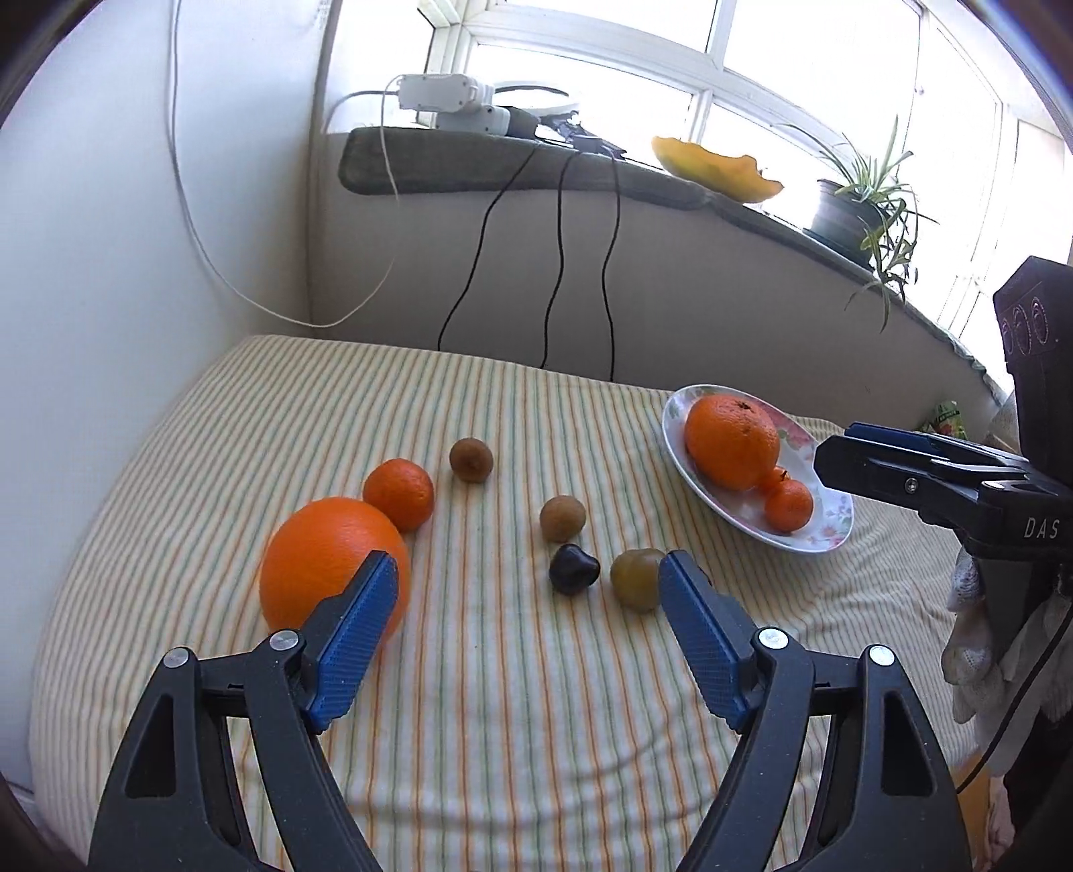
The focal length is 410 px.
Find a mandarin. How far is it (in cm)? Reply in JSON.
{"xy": [400, 492], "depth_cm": 19.7}
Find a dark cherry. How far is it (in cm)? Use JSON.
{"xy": [574, 569], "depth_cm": 19.7}
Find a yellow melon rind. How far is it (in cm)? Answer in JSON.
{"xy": [711, 167], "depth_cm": 37.3}
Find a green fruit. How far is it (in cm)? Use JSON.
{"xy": [638, 579], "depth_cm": 19.4}
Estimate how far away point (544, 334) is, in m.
0.49
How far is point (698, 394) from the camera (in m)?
0.33
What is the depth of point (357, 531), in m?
0.15
